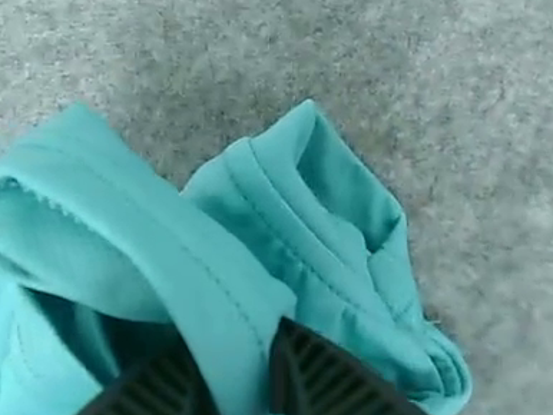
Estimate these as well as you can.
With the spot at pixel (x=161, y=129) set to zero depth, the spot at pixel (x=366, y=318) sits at -0.041 m.
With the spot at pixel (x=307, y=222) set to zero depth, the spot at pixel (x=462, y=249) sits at 0.031 m.
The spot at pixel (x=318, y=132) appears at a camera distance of 0.179 m.
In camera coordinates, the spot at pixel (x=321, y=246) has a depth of 0.161 m.
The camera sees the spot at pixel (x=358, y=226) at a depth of 0.179 m.
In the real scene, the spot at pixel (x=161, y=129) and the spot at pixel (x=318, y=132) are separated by 0.053 m, point to point.
